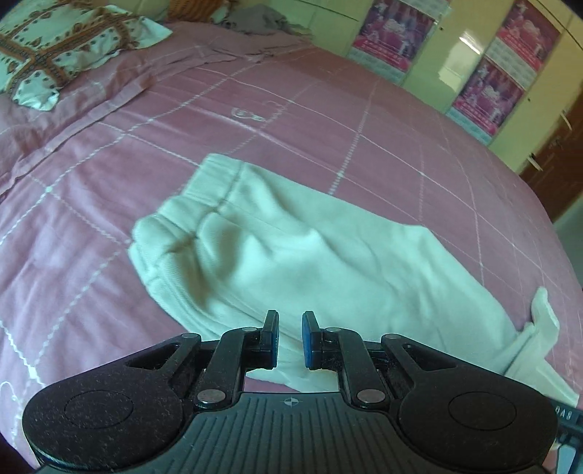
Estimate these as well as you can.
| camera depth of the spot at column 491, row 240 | 46.0 cm |
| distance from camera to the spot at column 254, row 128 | 40.8 cm |
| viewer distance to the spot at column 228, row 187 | 25.6 cm |
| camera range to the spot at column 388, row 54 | 131.1 cm |
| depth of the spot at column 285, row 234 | 26.3 cm |
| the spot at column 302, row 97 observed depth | 51.8 cm |
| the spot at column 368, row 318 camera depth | 25.4 cm |
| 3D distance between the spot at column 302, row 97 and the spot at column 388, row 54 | 135.7 cm |
